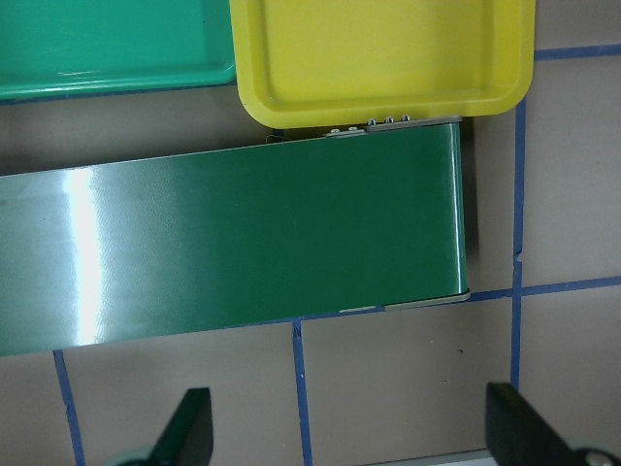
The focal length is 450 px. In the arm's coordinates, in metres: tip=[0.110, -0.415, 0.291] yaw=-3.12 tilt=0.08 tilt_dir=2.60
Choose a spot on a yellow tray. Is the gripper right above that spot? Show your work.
Yellow tray: at (320, 62)
Going straight down, the gripper lands at: (308, 259)
Error right in the image ≈ 0.019 m
Error up in the image ≈ 0.174 m
Image right, in the arm's axes = (cos(yaw), sin(yaw)) = (cos(-3.12), sin(-3.12)) = (-1.000, -0.022)
Image up, in the arm's axes = (-sin(yaw), cos(yaw)) = (0.022, -1.000)
Move = error right × image right + error up × image up = 0.019 × (-1.000, -0.022) + 0.174 × (0.022, -1.000) = (-0.015, -0.174) m
Goal = tip + move = (0.110, -0.415) + (-0.015, -0.174) = (0.095, -0.589) m
Length of the move = √((-0.015)² + (-0.174)²) = 0.175 m
Lined up (within 0.02 m)? 0.175 ≥ 0.02, so no
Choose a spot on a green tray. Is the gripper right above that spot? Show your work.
Green tray: at (63, 48)
Going straight down, the gripper lands at: (308, 259)
Error right in the image ≈ -0.210 m
Error up in the image ≈ 0.188 m
Image right, in the arm's axes = (cos(yaw), sin(yaw)) = (cos(-3.12), sin(-3.12)) = (-1.000, -0.022)
Image up, in the arm's axes = (-sin(yaw), cos(yaw)) = (0.022, -1.000)
Move = error right × image right + error up × image up = -0.210 × (-1.000, -0.022) + 0.188 × (0.022, -1.000) = (0.214, -0.183) m
Goal = tip + move = (0.110, -0.415) + (0.214, -0.183) = (0.324, -0.598) m
Length of the move = √(0.214² + (-0.183)²) = 0.282 m
Lined up (within 0.02 m)? 0.282 ≥ 0.02, so no
